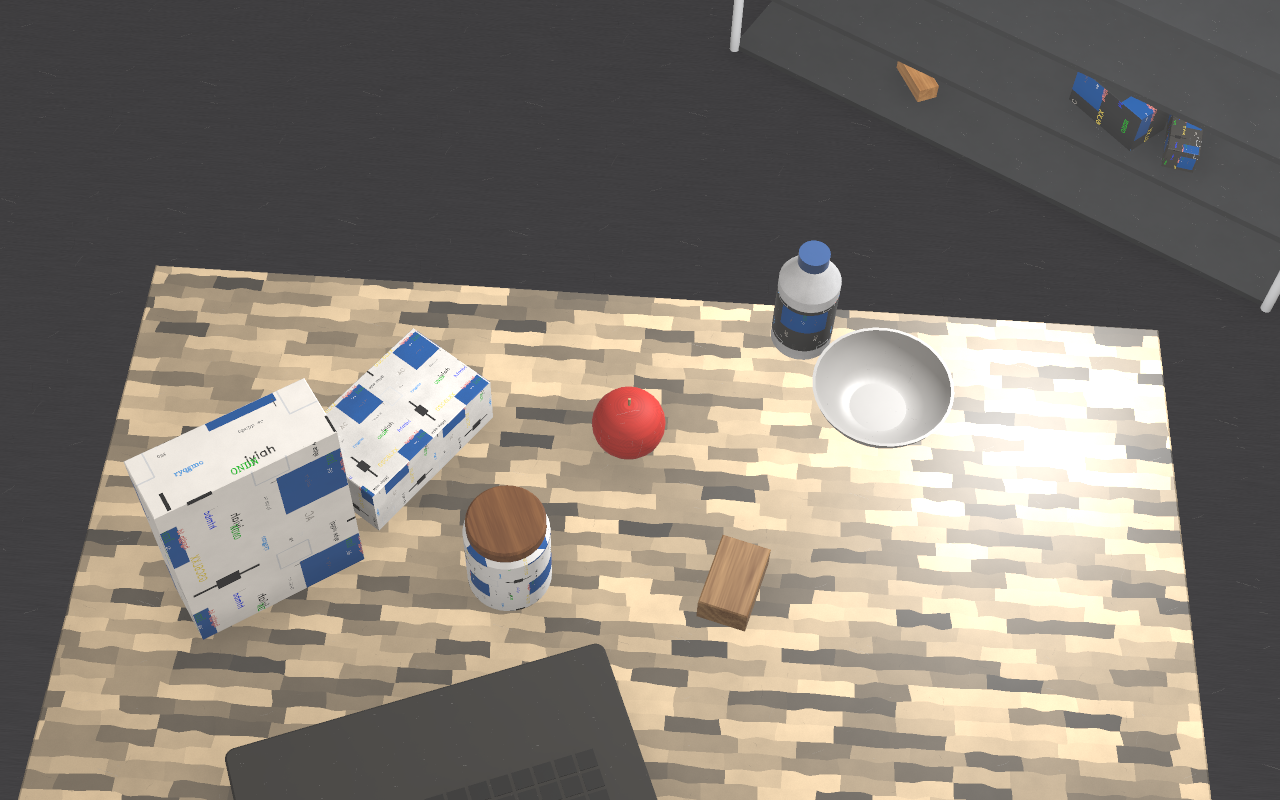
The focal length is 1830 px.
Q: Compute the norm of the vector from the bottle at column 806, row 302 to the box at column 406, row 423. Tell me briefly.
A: Roughly 0.39 meters in a straight line.
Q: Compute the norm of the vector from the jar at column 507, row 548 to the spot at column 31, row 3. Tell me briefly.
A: Roughly 1.73 meters in a straight line.
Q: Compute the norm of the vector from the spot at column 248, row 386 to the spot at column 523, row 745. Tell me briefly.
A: Roughly 0.47 meters in a straight line.
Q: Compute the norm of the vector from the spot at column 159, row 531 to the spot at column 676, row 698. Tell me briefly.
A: Roughly 0.47 meters in a straight line.
